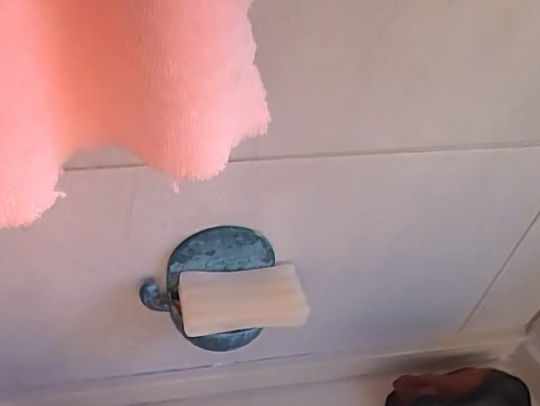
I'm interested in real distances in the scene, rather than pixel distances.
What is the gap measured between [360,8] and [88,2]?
16.8cm

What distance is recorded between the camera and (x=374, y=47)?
12.79 inches

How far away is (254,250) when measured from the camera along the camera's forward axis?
41.4cm

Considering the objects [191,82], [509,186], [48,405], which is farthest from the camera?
[48,405]

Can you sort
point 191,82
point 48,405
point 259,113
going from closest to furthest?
point 191,82 < point 259,113 < point 48,405

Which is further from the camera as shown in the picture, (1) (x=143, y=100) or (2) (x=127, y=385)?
(2) (x=127, y=385)

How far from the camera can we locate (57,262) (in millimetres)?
376

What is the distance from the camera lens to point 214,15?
0.573ft

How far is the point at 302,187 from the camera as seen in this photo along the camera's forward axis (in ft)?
1.267

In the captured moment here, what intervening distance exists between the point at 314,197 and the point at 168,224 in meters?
0.116

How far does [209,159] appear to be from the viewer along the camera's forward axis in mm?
208

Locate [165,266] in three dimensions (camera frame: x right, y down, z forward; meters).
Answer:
(-0.088, 0.054, 0.408)

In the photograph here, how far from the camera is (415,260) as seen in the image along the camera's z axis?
1.618 feet

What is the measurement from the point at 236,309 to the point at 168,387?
0.192 meters

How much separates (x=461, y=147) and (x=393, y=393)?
0.309 meters

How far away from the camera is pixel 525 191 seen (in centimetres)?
45.0

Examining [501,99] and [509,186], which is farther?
[509,186]

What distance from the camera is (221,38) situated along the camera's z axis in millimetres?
184

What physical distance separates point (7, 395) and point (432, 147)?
0.455 metres

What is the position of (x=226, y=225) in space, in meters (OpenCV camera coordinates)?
(-0.036, 0.018, 0.394)

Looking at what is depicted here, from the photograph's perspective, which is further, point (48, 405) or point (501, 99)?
point (48, 405)

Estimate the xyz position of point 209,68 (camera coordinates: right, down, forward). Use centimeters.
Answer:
(-2.3, -5.0, 18.8)

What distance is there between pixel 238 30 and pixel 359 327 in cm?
42.7
